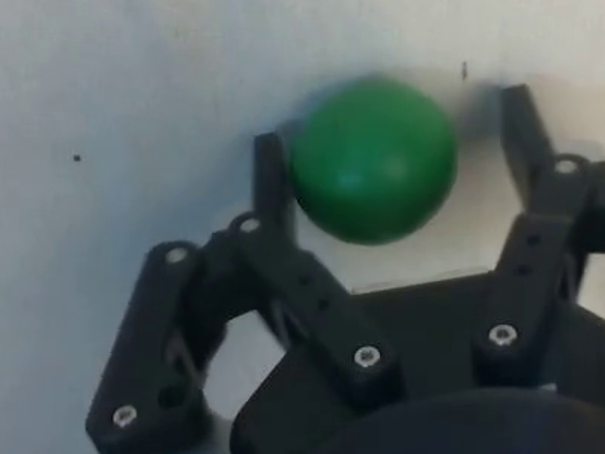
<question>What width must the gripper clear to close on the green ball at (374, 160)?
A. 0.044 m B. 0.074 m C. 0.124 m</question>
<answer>A</answer>
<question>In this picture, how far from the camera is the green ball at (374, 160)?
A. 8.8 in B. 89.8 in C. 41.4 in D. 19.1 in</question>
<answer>A</answer>
